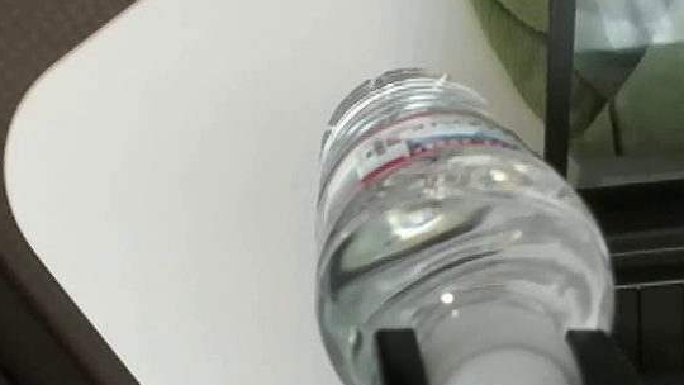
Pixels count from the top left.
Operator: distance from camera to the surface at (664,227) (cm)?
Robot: Around 53.2 cm.
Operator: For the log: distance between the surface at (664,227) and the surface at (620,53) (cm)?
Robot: Around 10.5 cm.
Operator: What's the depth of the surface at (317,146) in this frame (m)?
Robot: Around 0.551 m.
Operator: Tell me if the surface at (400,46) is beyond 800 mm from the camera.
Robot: No.
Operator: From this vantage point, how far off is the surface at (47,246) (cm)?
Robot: Around 56.1 cm.
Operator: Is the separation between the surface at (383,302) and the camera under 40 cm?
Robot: Yes.
